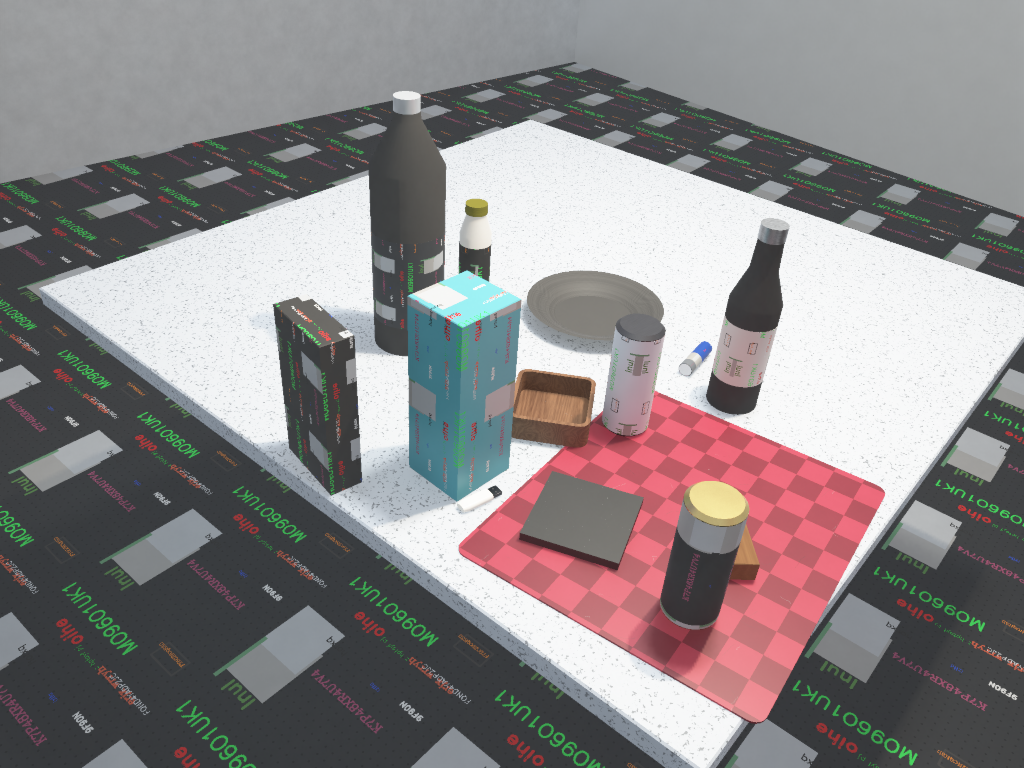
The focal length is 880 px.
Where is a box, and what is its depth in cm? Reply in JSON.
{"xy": [461, 381], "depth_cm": 80.4}
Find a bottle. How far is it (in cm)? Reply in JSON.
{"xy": [475, 240], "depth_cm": 116.0}
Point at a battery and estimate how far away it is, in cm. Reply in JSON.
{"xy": [695, 358], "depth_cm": 110.2}
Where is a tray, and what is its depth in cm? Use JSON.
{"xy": [553, 408], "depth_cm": 102.0}
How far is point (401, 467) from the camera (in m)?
0.928
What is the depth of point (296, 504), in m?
1.945
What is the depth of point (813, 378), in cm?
111.2
